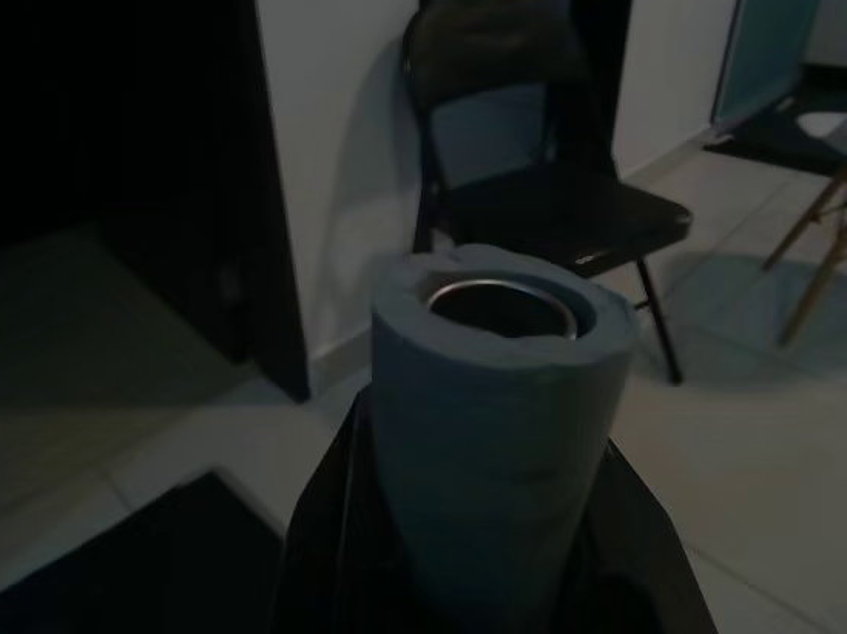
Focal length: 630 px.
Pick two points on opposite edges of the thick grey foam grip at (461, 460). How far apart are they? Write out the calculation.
Physical span ≈ 4.0 cm
Edges: (421, 589), (525, 257)
Span in pixels = √((525 - 421)² + (589 - 257)²) = 348 px
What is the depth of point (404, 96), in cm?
114.4
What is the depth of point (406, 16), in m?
1.08
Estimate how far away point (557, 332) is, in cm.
7.2
